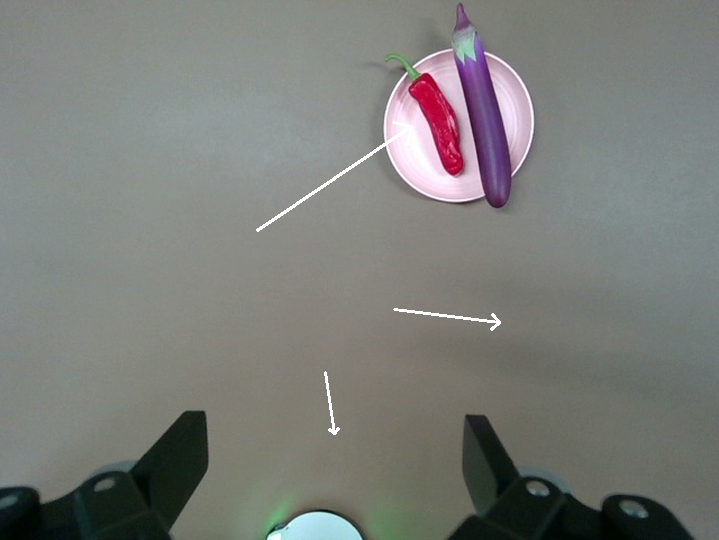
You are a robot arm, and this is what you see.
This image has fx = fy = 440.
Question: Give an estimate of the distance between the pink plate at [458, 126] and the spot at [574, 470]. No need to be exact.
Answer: 0.55 m

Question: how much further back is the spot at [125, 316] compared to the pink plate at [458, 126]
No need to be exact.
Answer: 0.10 m

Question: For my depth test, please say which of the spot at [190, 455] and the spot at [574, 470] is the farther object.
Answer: The spot at [574, 470]

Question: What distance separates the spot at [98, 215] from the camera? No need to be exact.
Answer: 0.66 m

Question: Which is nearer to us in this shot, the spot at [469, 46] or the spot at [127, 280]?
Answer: The spot at [469, 46]

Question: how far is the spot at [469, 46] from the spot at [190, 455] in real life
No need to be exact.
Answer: 0.55 m

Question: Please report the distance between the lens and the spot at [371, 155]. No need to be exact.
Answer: 0.62 m

